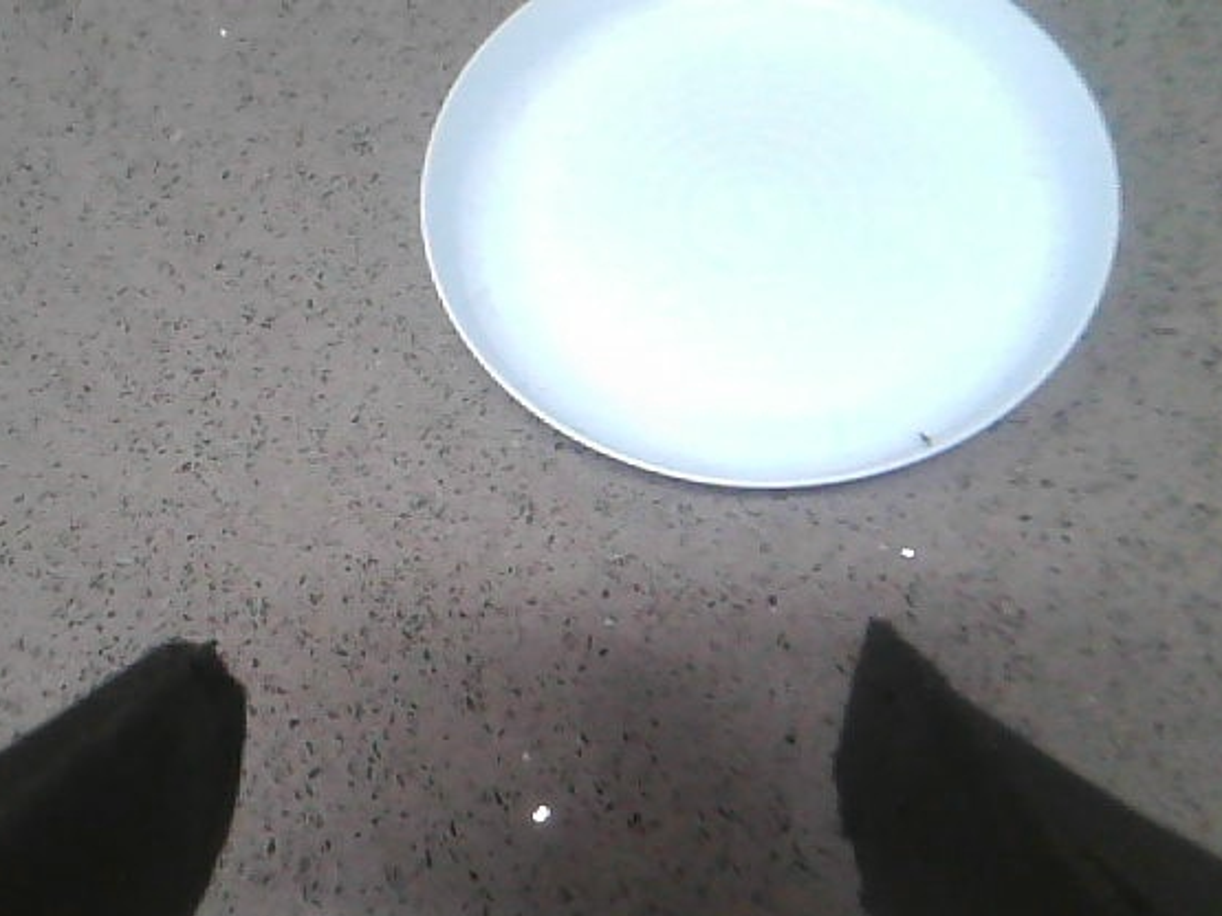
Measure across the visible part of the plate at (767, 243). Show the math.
Physical size: about 17.9 cm
Edges: (426, 243), (1115, 243)
Size in the image = 1115 - 426 = 689 px
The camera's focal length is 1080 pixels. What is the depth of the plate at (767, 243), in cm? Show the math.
Distance = focal length * physical size / size in the image = 1080 * 17.9 / 689 = 28.1 cm
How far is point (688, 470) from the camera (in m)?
0.273
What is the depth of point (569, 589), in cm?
27.3
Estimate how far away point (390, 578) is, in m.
0.279
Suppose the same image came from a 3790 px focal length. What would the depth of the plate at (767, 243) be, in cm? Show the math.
Distance = focal length * physical size / size in the image = 3790 * 17.9 / 689 = 98.5 cm
